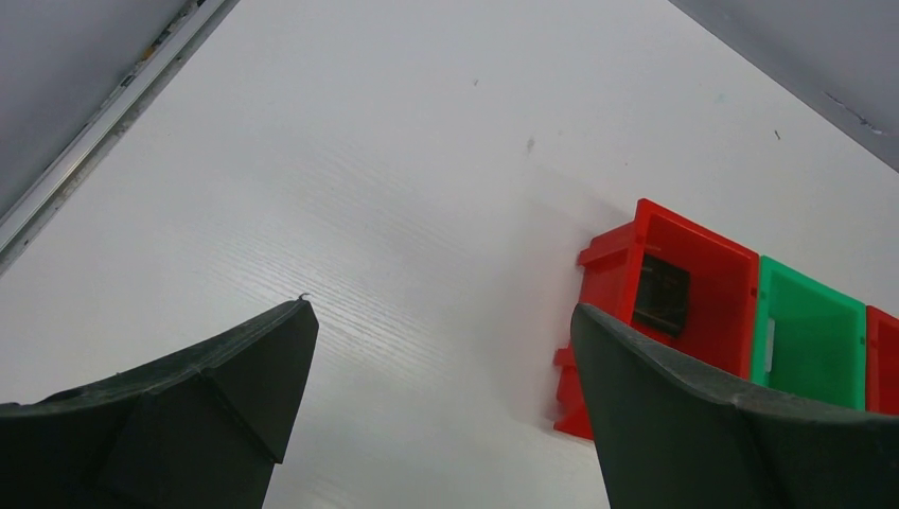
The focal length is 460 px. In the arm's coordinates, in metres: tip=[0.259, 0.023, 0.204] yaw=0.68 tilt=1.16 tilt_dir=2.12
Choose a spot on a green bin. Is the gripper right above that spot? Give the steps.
Green bin: pixel (810, 318)
Where the gripper would land: (368, 346)
Gap right in the image ≈ 0.402 m
Gap up in the image ≈ 0.035 m
Image right, in the arm's axes = (cos(yaw), sin(yaw)) = (cos(0.68), sin(0.68)) = (0.778, 0.629)
Image up, in the arm's axes = (-sin(yaw), cos(yaw)) = (-0.629, 0.778)
Move = gap right × image right + gap up × image up = 0.402 × (0.778, 0.629) + 0.035 × (-0.629, 0.778) = (0.291, 0.280) m
Target = tip + move = (0.259, 0.023) + (0.291, 0.280) = (0.550, 0.303) m
Distance to move = √(0.291² + 0.280²) = 0.404 m
Lined up (within 0.02 m)? 0.404 ≥ 0.02, so no
